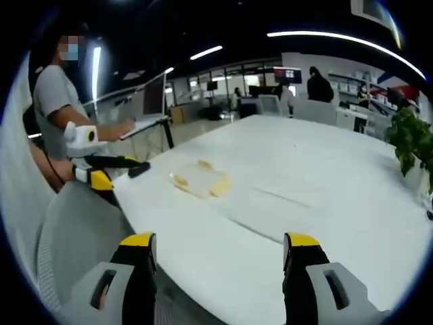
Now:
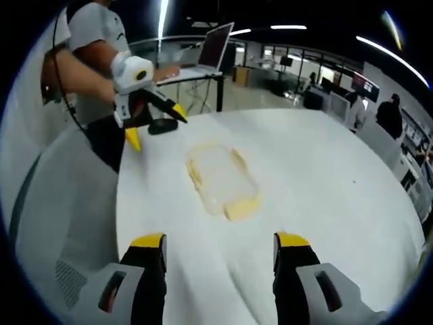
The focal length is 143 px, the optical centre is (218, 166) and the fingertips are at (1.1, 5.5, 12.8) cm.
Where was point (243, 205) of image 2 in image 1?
[221, 185]
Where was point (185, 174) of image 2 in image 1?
[172, 187]
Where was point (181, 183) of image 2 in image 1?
[172, 194]
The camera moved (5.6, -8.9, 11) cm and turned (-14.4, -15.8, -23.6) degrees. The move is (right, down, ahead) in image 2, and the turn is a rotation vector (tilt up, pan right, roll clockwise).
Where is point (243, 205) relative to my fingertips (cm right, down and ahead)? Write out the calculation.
Same point in image 1: (221, 185)
Lens distortion: small
With the camera's turn undone = (221, 185) rotated by (14.4, 15.8, 23.6) degrees = (260, 158)
Shift in y = 158 - 205 = -47 px
Pixels from centre = 158 - 166 = -8 px
Depth = (focal length * move down - pixels from centre * move ahead) / shift = (143 * (-8.9) - (-8) * 11) / (-47) = (-1272.7 - (-88)) / (-47) = -1184.7 / (-47) = 25.2 cm
Right of the camera: about 4.5 cm
Down from the camera: about 7.0 cm
From the fingertips = (right, down, depth) - fingertips = (4.5, 7.0, 25.2) - (1.1, 5.5, 12.8) = (3.4, 1.5, 12.4) cm
Would the fingertips close on that exact spot? no
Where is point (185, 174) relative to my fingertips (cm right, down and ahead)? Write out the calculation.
Same point in image 1: (172, 187)
Lens distortion: small
With the camera's turn undone = (172, 187) rotated by (14.4, 15.8, 23.6) degrees = (215, 140)
Shift in y = 140 - 174 = -34 px
Pixels from centre = 140 - 166 = -26 px
Depth = (focal length * move down - pixels from centre * move ahead) / shift = (143 * (-8.9) - (-26) * 11) / (-34) = (-1272.7 - (-286)) / (-34) = -986.7 / (-34) = 29.0 cm
Right of the camera: about -7.0 cm
Down from the camera: about 1.6 cm
From the fingertips = (right, down, depth) - fingertips = (-7.0, 1.6, 29.0) - (1.1, 5.5, 12.8) = (-8.1, -3.9, 16.2) cm
Would the fingertips close on that exact spot? no
